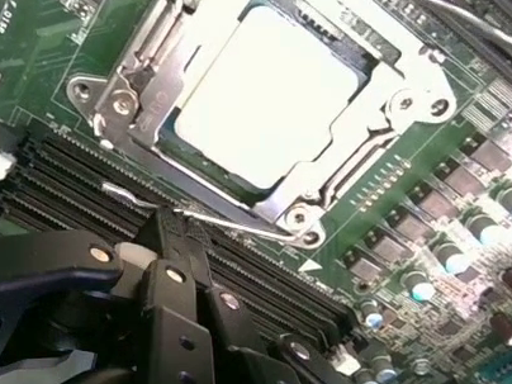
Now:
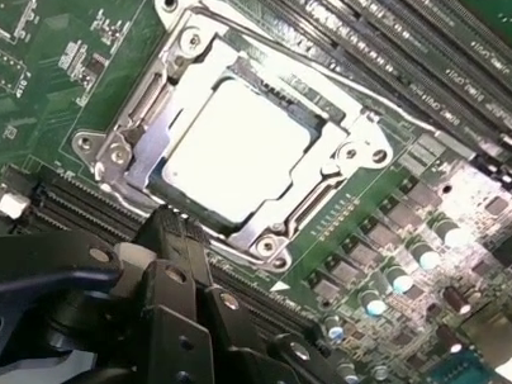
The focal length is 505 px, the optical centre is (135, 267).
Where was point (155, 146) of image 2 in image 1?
[166, 93]
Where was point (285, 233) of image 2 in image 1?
[320, 203]
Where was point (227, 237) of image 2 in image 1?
[251, 207]
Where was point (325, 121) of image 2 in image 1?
[376, 61]
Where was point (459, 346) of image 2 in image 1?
out of view
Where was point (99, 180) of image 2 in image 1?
[99, 136]
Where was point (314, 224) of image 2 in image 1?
[355, 192]
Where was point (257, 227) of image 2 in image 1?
[288, 195]
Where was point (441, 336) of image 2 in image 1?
[496, 326]
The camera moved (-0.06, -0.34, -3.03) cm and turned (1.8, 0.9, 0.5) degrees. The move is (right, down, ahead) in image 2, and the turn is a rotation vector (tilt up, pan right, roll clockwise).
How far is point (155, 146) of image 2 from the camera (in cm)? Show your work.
In image 1: (166, 93)
Lens distortion: small
With the camera's turn undone = (166, 93) rotated by (-1.8, -0.9, -0.5) degrees = (156, 110)
Parallax in y = 110 − 146 = -36 px
Pixels from centre = 110 − 267 = -157 px
Depth = (focal length × move down − pixels from centre × move ahead) ÷ parallax = (505 × (-0.34) − (-157) × (-3.03)) ÷ (-36) = (-171.7 − 475.71) ÷ (-36) = -647.41 ÷ (-36) = 18.0 cm
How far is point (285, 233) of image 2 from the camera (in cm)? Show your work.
In image 1: (320, 203)
Lens distortion: small
With the camera's turn undone = (320, 203) rotated by (-1.8, -0.9, -0.5) degrees = (310, 218)
Parallax in x = 310 − 285 = 25 px
Pixels from centre = 310 − 135 = 175 px
Depth = (focal length × move right − pixels from centre × move ahead) ÷ parallax = (505 × (-0.06) − 175 × (-3.03)) ÷ 25 = (-30.3 − (-530.25)) ÷ 25 = 499.95 ÷ 25 = 20.0 cm
